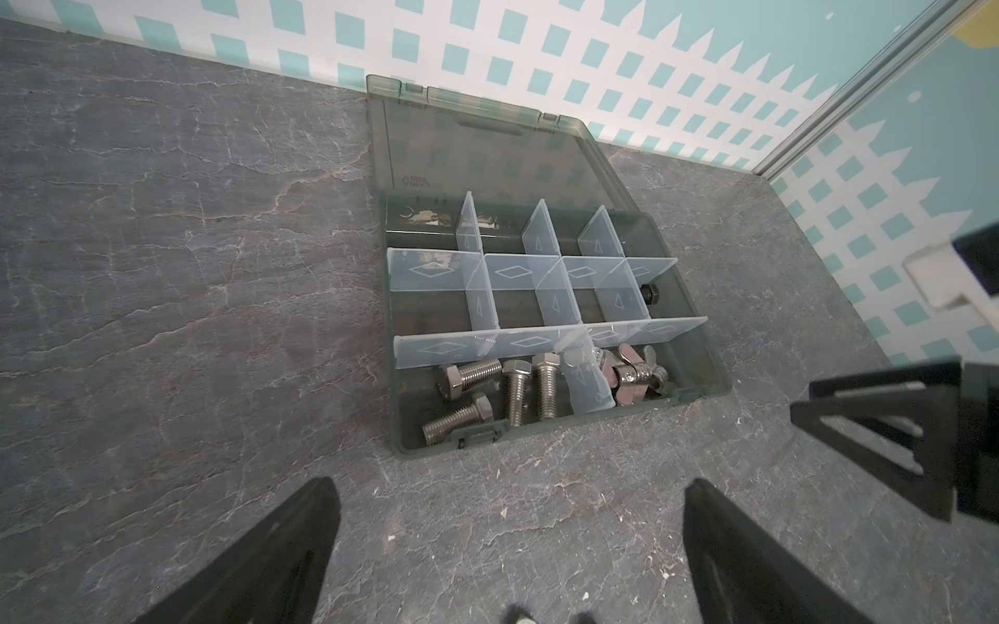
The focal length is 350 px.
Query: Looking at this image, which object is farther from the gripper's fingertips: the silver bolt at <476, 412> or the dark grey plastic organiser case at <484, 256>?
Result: The dark grey plastic organiser case.
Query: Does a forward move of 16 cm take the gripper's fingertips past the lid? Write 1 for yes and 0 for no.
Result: 0
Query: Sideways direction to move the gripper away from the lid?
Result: Right.
